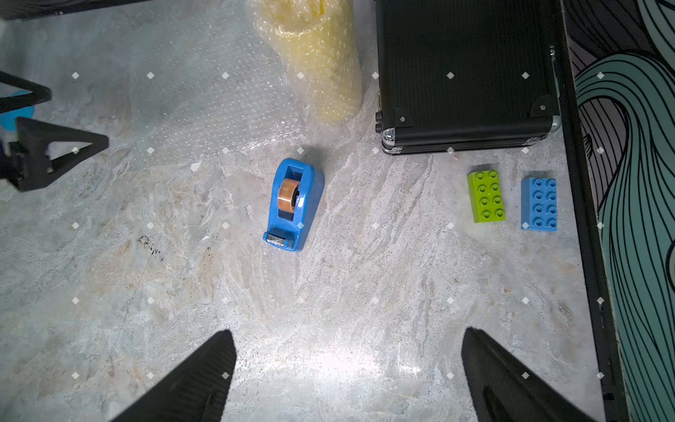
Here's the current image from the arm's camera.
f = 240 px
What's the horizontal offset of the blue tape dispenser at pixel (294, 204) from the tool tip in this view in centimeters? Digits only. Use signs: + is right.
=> -6.9
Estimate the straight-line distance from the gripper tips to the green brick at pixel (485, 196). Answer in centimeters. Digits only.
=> 29.9
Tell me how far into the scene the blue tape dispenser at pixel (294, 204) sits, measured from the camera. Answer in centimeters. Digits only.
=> 32.0
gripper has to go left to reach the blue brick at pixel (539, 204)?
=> no
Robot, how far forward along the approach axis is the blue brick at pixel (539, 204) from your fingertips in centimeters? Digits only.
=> 21.7
